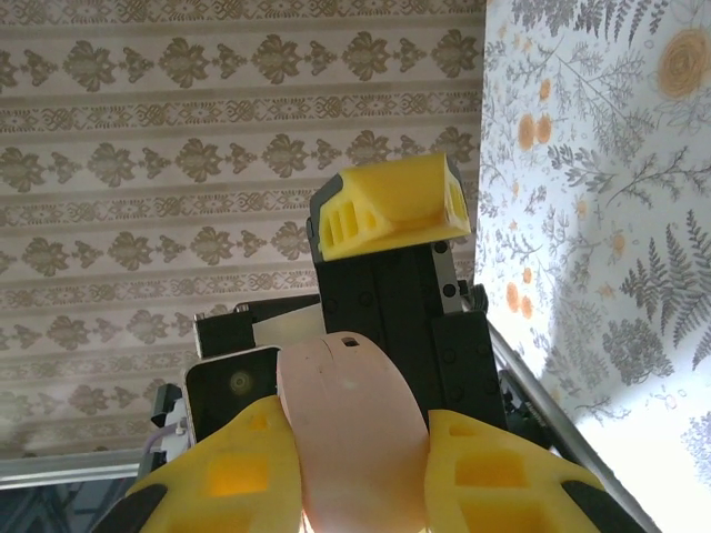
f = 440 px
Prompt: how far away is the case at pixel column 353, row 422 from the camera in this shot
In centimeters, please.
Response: It's roughly 8.1 cm from the lens.

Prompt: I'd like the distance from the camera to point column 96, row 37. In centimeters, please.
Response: Its depth is about 61.5 cm.

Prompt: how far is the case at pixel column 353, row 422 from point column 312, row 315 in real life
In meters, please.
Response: 0.124 m or so.

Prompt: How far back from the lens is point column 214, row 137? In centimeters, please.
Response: Maybe 67.4 cm.

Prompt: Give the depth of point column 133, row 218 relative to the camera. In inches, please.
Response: About 27.7 in.

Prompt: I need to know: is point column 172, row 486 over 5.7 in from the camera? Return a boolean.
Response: false

